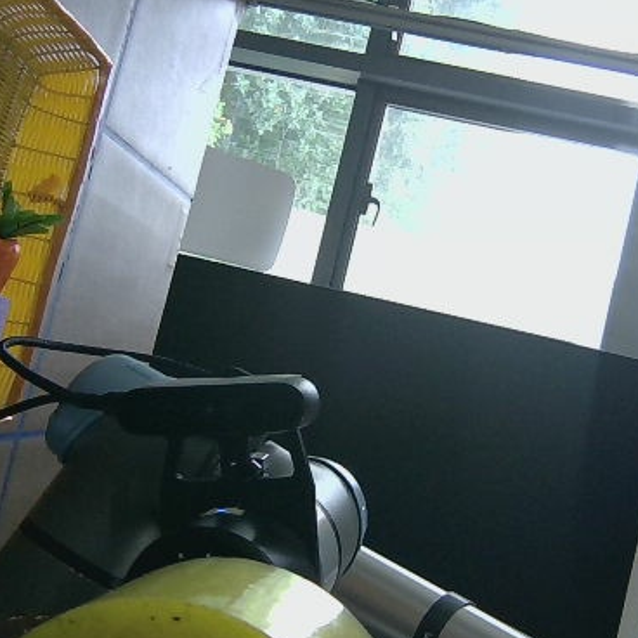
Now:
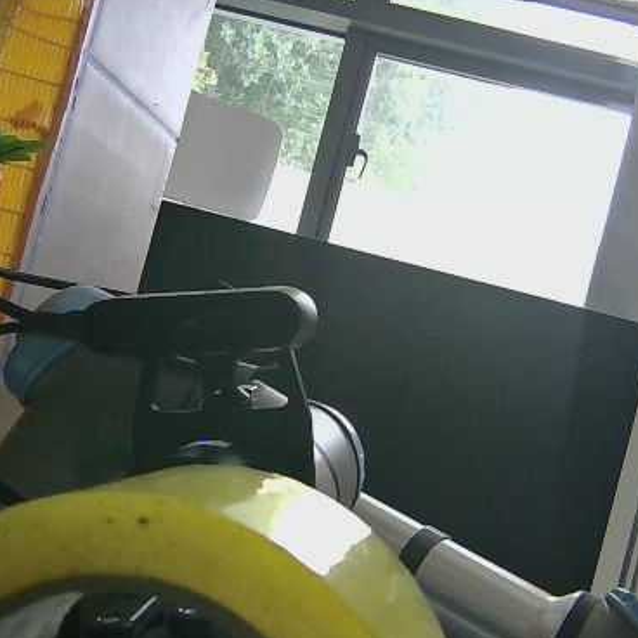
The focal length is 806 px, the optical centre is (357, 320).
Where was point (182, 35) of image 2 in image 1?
[196, 100]
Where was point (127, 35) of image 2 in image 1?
[141, 104]
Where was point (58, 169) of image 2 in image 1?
[75, 236]
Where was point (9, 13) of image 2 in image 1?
[27, 93]
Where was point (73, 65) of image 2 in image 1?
[89, 139]
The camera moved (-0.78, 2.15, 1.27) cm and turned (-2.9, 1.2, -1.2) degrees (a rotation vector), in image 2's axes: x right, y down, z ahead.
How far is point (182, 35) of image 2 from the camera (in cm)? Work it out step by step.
Match in image 1: (196, 100)
Lens distortion: small
Corrected for the turn = (196, 100) rotated by (2.9, -1.2, 1.2) degrees = (181, 51)
Shift in y = 51 - 35 = 16 px
Pixels from centre = 51 - 320 = -269 px
Depth = (focal length · move down - pixels from centre · move ahead) / shift = (806 · 2.15 - (-269) · 1.27) / 16 = (1732.9 - (-341.63)) / 16 = 2074.53 / 16 = 129.7 cm
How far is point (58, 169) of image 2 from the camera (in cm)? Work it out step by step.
Match in image 1: (75, 236)
Lens distortion: small
Corrected for the turn = (75, 236) rotated by (2.9, -1.2, 1.2) degrees = (56, 188)
Shift in y = 188 - 169 = 19 px
Pixels from centre = 188 - 320 = -132 px
Depth = (focal length · move down - pixels from centre · move ahead) / shift = (806 · 2.15 - (-132) · 1.27) / 19 = (1732.9 - (-167.64)) / 19 = 1900.54 / 19 = 100.0 cm
